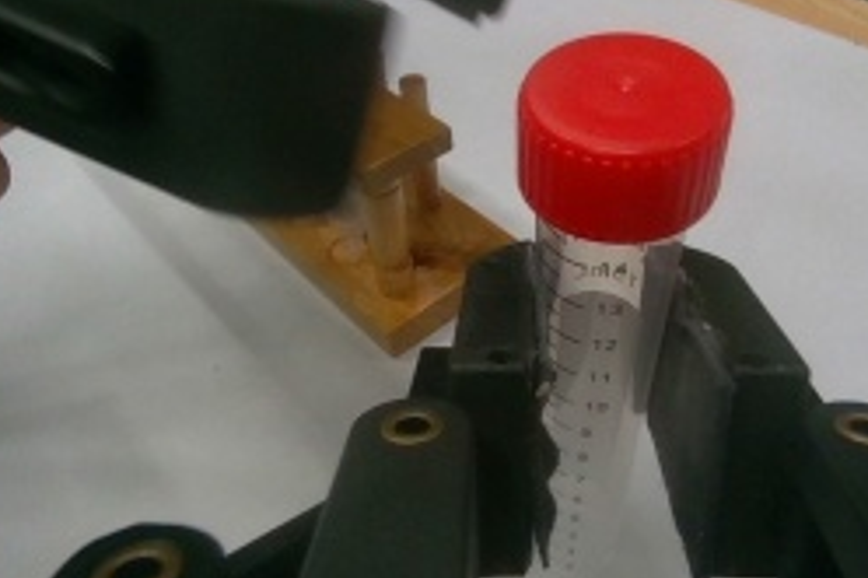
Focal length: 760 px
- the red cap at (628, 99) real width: 16 mm
